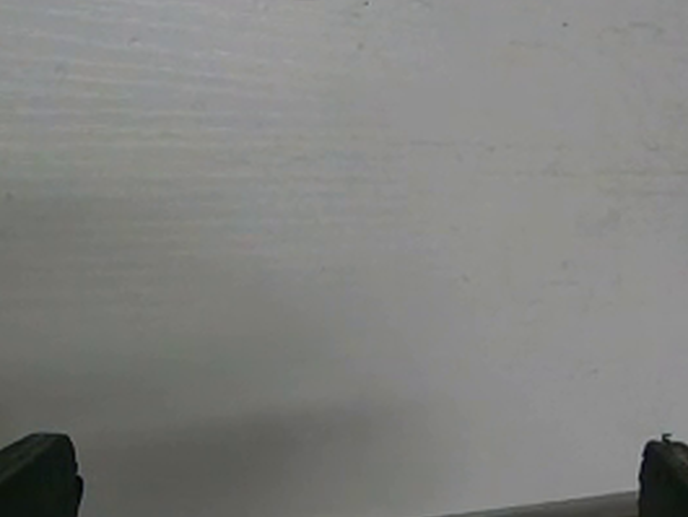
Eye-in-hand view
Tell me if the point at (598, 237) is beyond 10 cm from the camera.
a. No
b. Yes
b
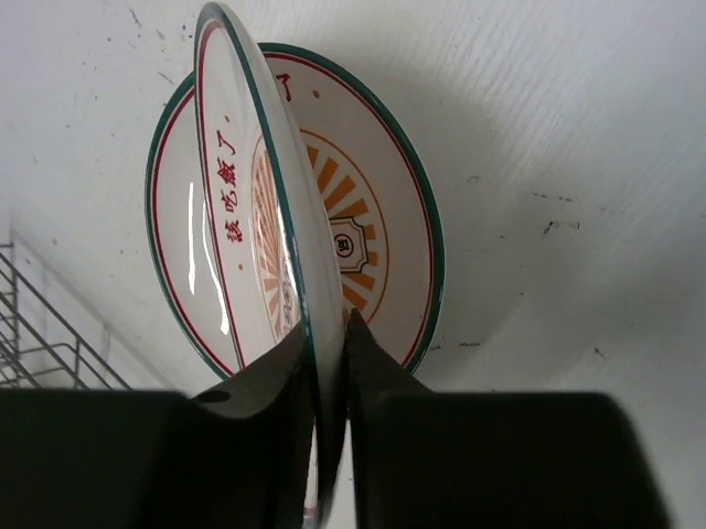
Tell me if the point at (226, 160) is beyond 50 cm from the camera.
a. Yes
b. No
b
